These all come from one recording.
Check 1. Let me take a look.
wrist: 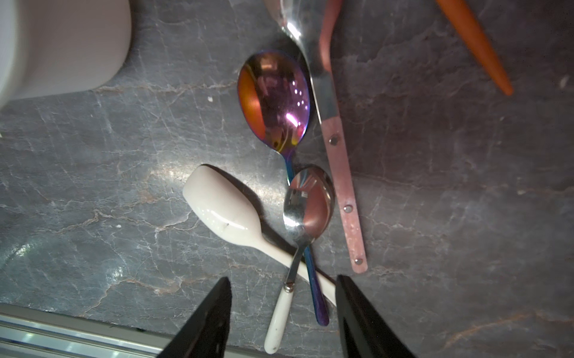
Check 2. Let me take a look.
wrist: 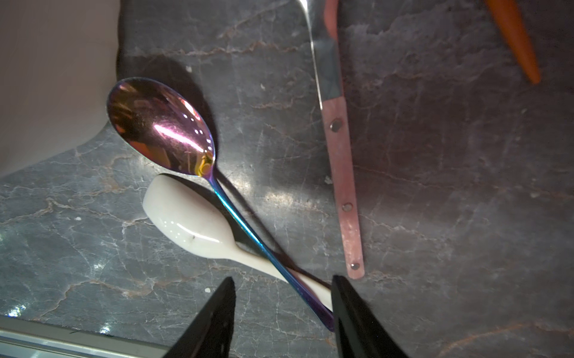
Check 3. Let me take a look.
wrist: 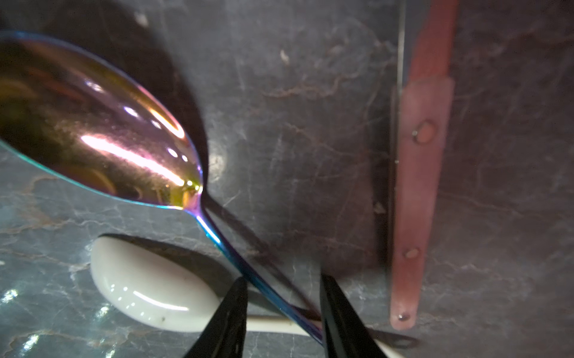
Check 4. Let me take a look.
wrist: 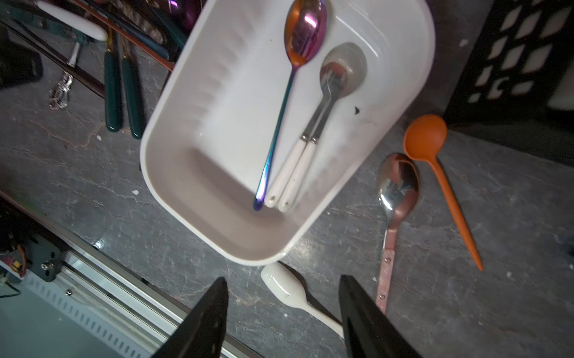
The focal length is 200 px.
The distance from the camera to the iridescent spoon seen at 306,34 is 0.19m.
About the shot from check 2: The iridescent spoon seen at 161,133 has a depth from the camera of 0.11m.
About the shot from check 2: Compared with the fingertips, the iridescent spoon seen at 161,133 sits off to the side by 0.07m to the left.
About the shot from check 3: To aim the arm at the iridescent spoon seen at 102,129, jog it 0.05m to the left and 0.07m up.
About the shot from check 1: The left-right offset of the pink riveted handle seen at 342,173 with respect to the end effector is 0.04m to the right.
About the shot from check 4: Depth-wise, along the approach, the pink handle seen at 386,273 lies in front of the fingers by 0.10m.
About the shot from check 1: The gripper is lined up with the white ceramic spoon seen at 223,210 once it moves 0.04m to the left and 0.01m up.
